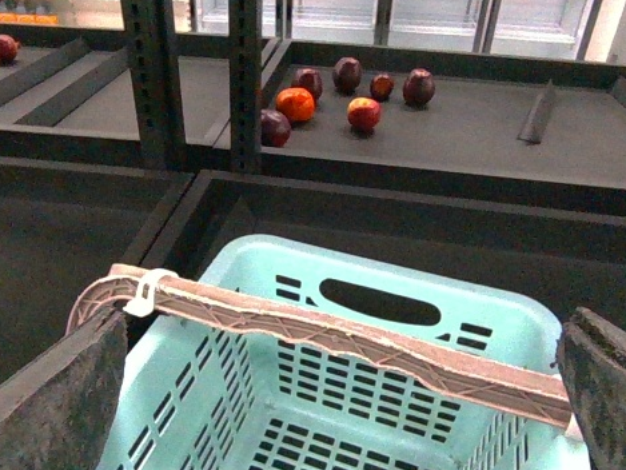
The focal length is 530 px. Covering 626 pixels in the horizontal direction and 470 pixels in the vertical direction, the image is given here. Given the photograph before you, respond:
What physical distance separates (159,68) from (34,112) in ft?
1.635

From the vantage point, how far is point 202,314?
264 millimetres

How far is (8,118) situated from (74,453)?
4.293ft

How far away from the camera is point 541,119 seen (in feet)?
4.059

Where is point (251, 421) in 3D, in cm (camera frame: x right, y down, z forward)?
(-6.2, 18.6, 54.0)

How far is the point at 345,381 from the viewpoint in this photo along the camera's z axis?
0.525 m

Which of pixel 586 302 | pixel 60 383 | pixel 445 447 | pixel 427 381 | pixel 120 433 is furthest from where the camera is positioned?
pixel 586 302

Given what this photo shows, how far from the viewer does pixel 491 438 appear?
45.6 cm

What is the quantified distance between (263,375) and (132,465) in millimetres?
206

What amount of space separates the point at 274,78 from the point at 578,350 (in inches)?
51.69

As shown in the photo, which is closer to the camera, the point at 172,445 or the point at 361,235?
the point at 172,445

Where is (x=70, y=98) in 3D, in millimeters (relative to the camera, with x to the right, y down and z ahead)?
(-583, -328, 1239)

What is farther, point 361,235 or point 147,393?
point 361,235

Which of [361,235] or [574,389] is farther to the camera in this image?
[361,235]

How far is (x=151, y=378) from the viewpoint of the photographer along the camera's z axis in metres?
0.368

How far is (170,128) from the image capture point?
0.846 meters

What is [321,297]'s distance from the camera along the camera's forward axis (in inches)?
19.52

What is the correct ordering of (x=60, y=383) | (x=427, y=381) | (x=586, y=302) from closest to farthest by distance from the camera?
(x=60, y=383) < (x=427, y=381) < (x=586, y=302)

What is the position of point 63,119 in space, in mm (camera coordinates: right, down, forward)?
(-576, -266, 1193)

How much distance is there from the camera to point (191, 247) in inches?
29.01

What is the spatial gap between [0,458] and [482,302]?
1.380 feet

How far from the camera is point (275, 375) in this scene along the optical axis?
0.549 m
